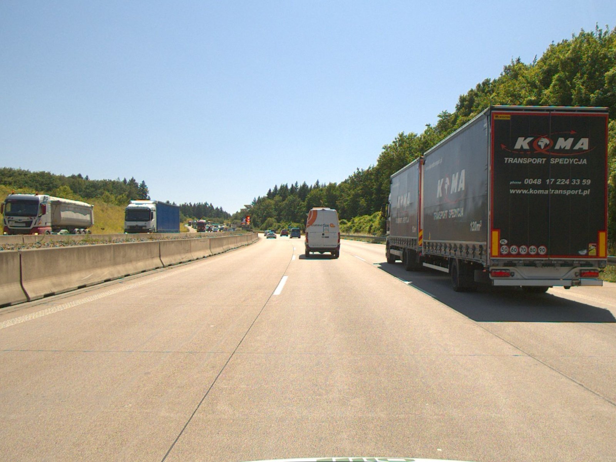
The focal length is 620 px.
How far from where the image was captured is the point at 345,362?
741cm

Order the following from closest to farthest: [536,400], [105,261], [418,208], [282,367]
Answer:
[536,400], [282,367], [105,261], [418,208]

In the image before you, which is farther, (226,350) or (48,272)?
(48,272)

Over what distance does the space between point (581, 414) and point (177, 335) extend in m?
5.81

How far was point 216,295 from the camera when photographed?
48.9 feet

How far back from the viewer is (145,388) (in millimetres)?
6155

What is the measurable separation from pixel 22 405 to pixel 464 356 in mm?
4946

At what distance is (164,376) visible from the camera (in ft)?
21.8

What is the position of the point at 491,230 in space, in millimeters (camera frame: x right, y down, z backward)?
(3847, -11, -12865)

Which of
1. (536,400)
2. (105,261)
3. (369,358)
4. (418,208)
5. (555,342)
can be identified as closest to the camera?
(536,400)

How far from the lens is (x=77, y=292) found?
15574 millimetres

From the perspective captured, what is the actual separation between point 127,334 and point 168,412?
4.17 meters

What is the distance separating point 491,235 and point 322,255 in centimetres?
2212

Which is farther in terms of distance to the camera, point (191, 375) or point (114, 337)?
point (114, 337)

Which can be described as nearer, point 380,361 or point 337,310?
point 380,361

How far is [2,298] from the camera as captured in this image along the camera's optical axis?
12.1m

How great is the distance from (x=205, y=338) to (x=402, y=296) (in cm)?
702

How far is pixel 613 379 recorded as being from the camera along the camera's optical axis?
660cm

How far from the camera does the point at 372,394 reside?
5.89 m

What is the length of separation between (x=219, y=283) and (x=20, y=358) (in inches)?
431

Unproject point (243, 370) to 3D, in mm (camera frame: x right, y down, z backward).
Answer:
(-726, 1485, -7007)

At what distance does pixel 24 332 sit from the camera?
9.56 m

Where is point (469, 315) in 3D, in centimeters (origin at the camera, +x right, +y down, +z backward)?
(304, 152, -1154)
